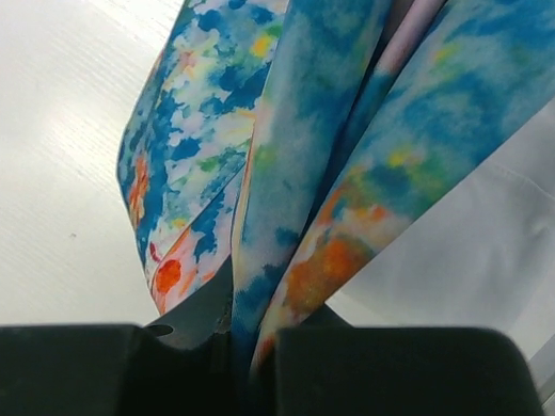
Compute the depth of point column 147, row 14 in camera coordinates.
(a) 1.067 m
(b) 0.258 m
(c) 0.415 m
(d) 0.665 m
b
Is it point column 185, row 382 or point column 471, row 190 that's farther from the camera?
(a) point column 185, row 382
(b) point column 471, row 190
b
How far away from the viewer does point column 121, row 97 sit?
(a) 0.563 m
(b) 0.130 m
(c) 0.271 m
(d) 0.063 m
c
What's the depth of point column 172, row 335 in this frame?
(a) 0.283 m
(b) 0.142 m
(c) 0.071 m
c
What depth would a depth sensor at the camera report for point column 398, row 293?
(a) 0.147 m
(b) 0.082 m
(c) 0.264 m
c
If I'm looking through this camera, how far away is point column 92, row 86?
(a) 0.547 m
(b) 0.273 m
b
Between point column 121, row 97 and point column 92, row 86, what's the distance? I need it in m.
0.021 m
